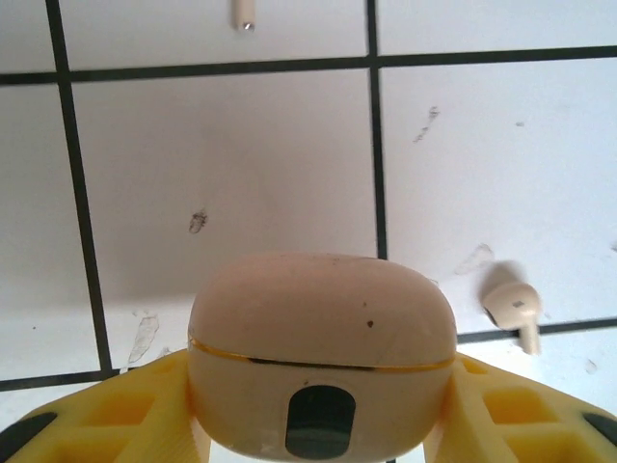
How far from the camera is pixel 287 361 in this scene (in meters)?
0.07

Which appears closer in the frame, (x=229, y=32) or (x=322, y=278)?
(x=322, y=278)

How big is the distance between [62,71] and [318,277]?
0.364 feet

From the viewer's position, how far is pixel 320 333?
6.7 centimetres

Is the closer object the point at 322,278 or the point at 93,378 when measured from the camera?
the point at 322,278

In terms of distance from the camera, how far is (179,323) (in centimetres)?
13.3

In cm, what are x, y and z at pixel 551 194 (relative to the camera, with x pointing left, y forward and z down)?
(-8.9, 13.7, -1.4)

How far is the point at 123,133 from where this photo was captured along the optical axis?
0.404ft

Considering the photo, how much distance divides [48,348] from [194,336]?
0.301 ft

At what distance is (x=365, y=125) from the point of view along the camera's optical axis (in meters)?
0.13

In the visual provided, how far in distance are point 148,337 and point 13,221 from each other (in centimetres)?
5.8

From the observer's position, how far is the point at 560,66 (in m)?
0.13

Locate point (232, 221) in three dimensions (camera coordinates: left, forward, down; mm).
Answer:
(25, 130, -4)

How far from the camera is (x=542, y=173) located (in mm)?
136

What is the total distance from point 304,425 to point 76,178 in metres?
0.11

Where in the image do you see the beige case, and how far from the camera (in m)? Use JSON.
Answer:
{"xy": [323, 333], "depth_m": 0.067}

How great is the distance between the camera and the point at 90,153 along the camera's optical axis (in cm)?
12.3
